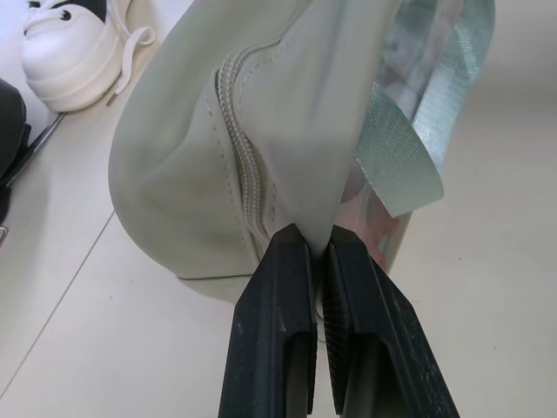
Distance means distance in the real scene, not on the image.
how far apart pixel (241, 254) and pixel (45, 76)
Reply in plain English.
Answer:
As the crow flies, pixel (241, 254) to pixel (45, 76) is 352 millimeters.
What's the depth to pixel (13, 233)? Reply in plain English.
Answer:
The depth of pixel (13, 233) is 331 millimeters.
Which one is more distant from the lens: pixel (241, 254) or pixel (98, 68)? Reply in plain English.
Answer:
Between pixel (241, 254) and pixel (98, 68), the greater distance from the camera belongs to pixel (98, 68).
